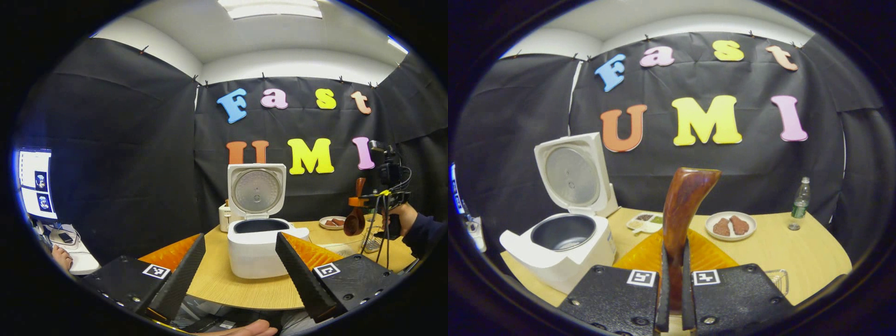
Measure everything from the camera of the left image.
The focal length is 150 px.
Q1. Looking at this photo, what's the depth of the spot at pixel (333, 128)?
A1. Depth: 82 centimetres.

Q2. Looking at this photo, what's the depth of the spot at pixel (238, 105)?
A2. Depth: 108 centimetres.

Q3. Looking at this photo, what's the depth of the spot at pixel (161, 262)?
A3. Depth: 8 centimetres.

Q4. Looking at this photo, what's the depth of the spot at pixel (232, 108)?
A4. Depth: 109 centimetres.

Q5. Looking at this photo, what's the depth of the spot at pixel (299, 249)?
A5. Depth: 9 centimetres.

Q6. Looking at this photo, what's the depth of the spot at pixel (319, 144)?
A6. Depth: 85 centimetres.

